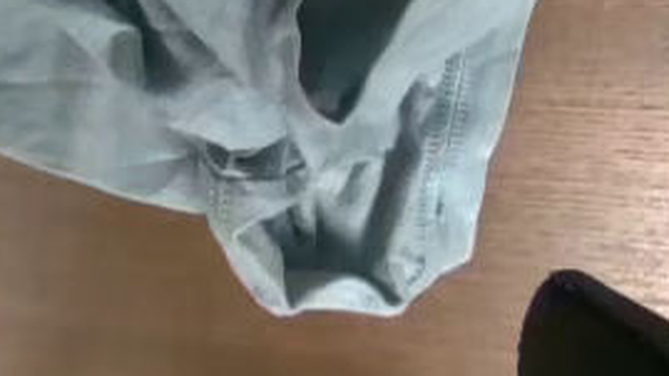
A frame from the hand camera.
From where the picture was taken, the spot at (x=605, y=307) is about 0.085 meters away.
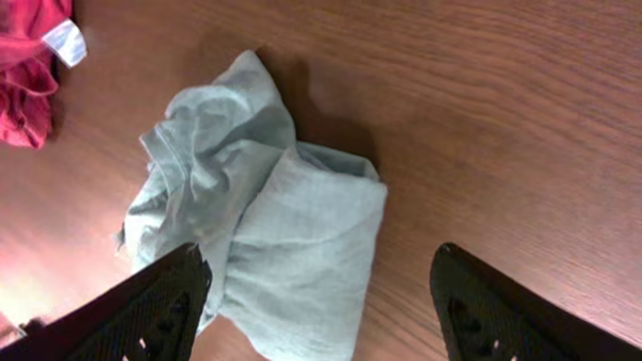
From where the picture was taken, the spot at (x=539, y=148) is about 0.185 meters away.
